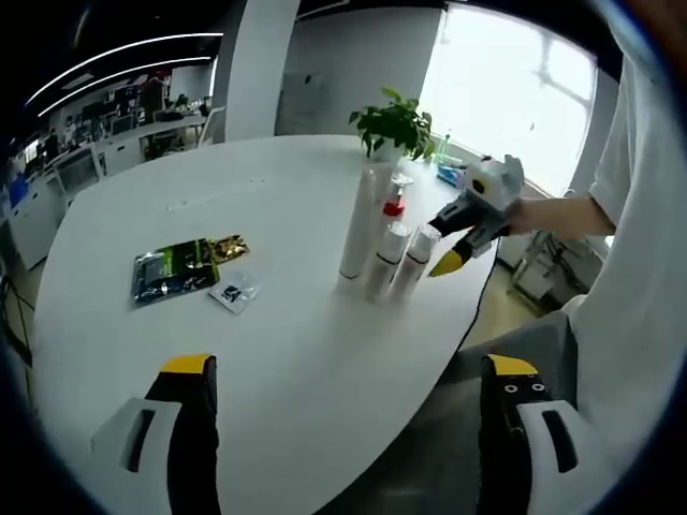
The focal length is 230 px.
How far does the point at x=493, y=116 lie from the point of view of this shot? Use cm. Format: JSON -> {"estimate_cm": 156.1}
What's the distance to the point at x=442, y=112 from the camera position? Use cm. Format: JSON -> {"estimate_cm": 186.8}
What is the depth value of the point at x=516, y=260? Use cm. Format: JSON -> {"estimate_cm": 184.5}
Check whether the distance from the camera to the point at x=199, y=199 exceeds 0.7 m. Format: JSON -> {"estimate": false}
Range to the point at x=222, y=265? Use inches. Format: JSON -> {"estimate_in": 12.6}
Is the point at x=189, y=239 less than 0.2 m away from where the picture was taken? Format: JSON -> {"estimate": false}
